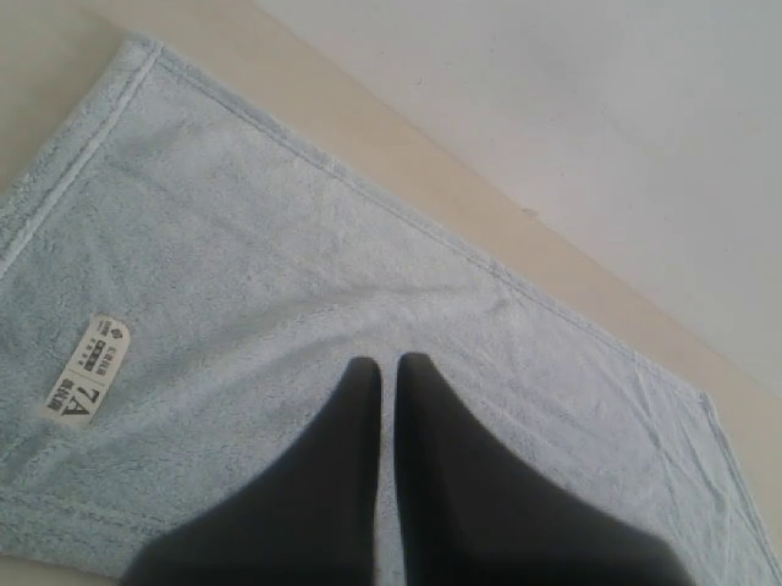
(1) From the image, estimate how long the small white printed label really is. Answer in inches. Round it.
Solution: Around 2 inches, longest side.
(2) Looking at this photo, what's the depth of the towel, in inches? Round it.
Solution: Depth: 15 inches.
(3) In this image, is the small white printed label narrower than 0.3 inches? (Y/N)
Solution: N
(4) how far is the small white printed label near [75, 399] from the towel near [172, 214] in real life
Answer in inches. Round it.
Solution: I'd say 5 inches.
